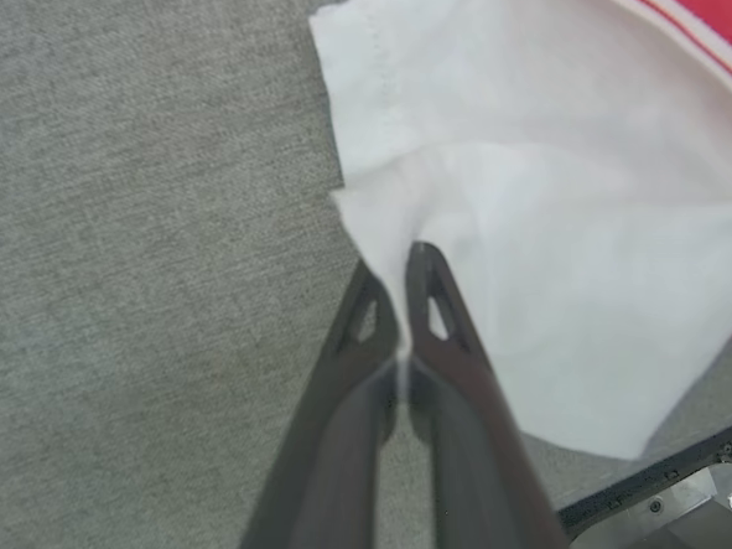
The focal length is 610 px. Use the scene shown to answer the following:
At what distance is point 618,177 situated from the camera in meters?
0.140

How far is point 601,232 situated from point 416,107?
0.051 metres

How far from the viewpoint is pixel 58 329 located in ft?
0.448

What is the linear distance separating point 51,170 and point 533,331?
112 mm

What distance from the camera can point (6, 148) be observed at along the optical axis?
12.7 centimetres

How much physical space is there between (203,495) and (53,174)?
84 mm

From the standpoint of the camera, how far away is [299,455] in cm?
6.8

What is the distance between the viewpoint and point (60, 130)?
128mm

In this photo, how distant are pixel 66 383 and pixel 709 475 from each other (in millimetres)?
406

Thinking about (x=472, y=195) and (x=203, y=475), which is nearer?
(x=472, y=195)

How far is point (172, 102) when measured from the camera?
0.431 feet

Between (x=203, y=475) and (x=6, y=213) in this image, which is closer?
(x=6, y=213)

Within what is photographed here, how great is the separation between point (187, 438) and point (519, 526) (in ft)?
0.343

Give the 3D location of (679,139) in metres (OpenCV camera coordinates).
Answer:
(0.076, -0.033, 0.141)

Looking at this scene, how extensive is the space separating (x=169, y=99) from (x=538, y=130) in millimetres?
84

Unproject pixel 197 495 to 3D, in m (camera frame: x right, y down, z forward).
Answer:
(-0.041, 0.054, 0.153)

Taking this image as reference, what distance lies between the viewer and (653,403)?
146 millimetres

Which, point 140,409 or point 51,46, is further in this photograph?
point 140,409

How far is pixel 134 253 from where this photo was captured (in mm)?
136

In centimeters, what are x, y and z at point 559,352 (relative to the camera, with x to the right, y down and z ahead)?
(4.5, 1.8, 14.0)

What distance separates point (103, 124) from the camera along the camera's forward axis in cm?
13.0
